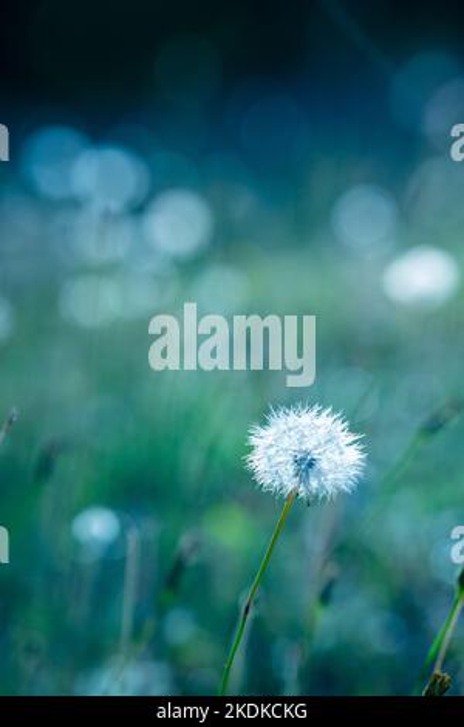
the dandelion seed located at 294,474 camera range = 41 cm
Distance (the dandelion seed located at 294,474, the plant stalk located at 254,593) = 4 cm
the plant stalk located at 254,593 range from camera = 40 cm
